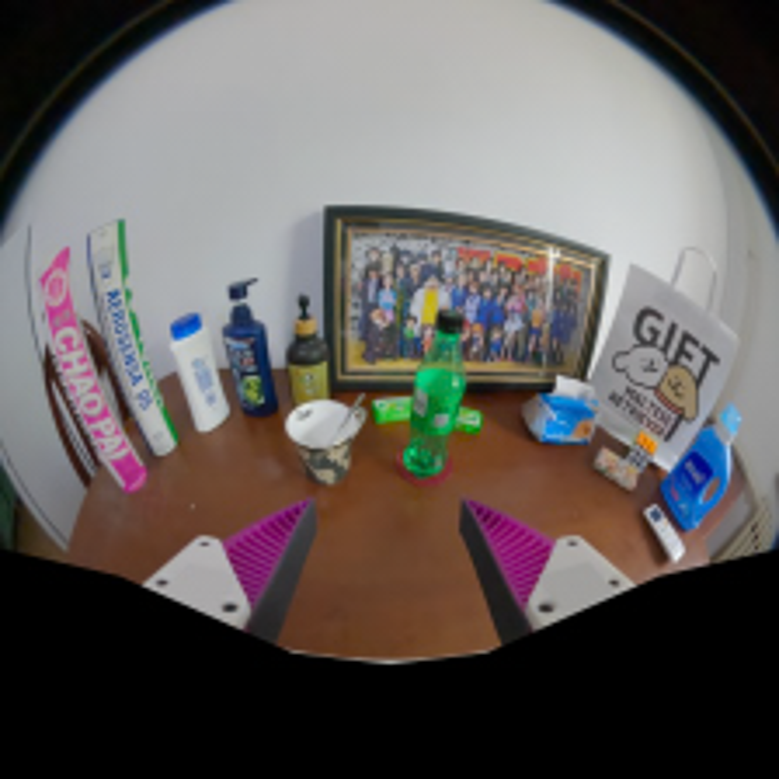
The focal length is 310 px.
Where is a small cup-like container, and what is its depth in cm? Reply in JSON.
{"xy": [311, 426], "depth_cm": 42.7}
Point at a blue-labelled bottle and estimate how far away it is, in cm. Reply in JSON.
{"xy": [245, 335], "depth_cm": 43.3}
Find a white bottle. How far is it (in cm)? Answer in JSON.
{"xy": [189, 346], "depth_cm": 39.4}
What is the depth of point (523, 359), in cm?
62.1
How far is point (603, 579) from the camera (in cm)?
6.2
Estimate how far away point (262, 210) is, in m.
0.47
